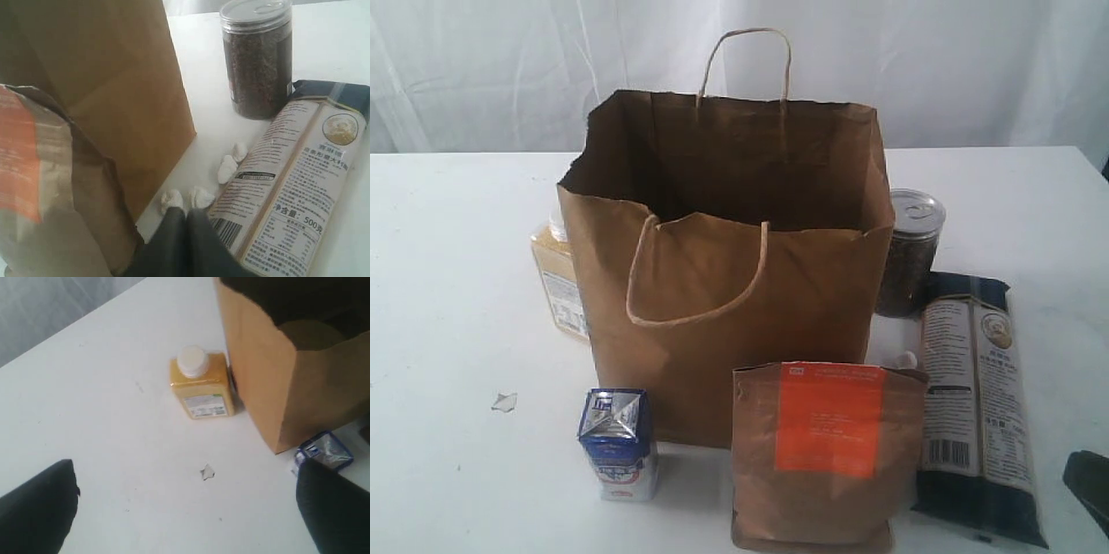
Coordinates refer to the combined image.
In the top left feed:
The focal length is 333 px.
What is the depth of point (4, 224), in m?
0.23
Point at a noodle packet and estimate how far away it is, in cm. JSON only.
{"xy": [291, 185], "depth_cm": 27.8}
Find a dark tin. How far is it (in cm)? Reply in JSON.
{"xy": [255, 58], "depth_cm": 35.1}
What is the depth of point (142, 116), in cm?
29.4
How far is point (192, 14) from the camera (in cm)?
79.8
